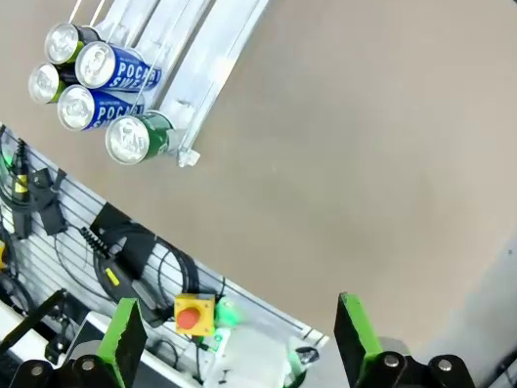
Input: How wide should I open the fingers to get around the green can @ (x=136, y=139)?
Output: 47 mm
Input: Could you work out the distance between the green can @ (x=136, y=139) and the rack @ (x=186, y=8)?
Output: 221 mm
